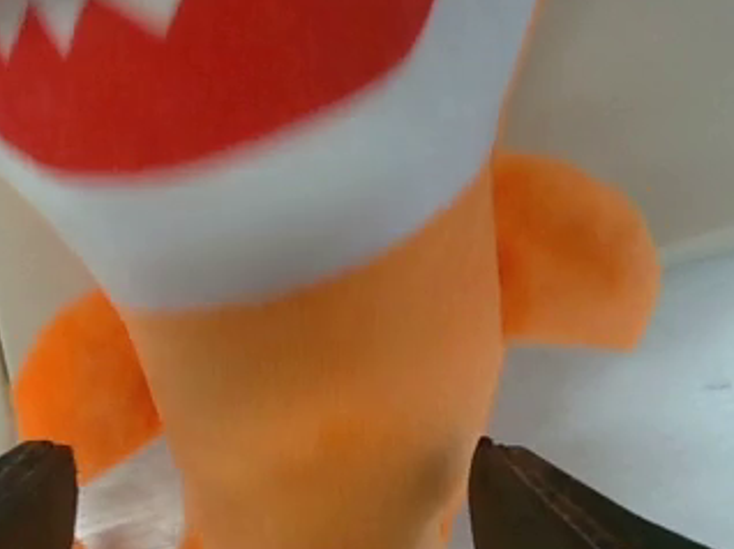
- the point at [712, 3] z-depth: 9.0in.
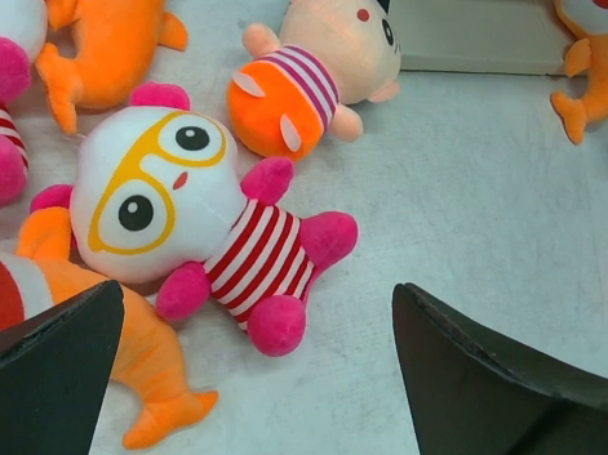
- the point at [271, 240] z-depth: 13.2in.
